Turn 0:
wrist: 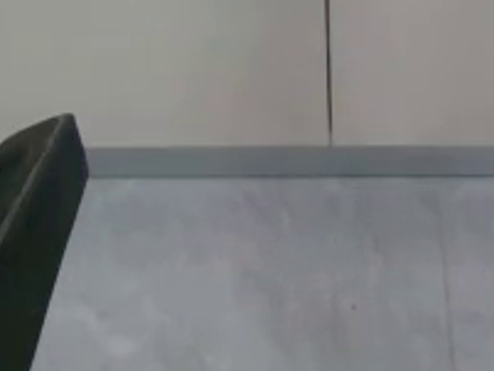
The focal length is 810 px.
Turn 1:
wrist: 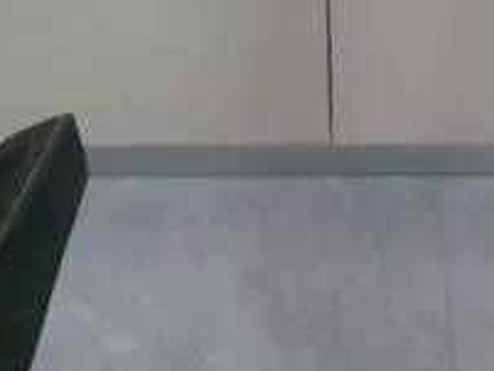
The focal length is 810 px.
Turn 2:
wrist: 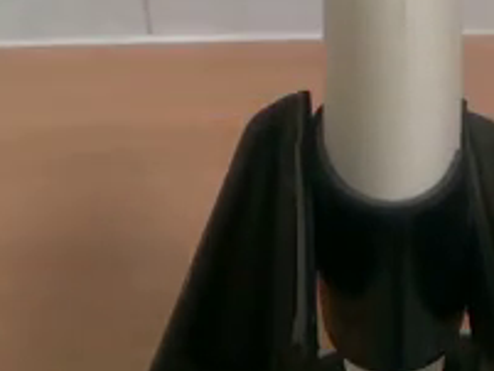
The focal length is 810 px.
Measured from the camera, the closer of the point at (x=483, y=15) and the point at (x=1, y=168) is the point at (x=1, y=168).
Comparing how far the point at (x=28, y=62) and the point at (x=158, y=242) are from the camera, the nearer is the point at (x=158, y=242).
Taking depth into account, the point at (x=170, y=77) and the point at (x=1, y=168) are 14 centimetres apart.
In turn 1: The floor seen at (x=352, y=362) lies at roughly 85 centimetres from the camera.
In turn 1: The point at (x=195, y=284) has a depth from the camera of 93 centimetres.
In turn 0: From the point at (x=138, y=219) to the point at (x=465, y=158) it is 41 centimetres.
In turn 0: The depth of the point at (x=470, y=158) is 97 centimetres.
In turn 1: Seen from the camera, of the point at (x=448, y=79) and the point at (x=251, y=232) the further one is the point at (x=251, y=232).
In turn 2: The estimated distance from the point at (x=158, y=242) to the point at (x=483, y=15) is 34 centimetres.
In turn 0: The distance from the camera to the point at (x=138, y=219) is 100 centimetres.
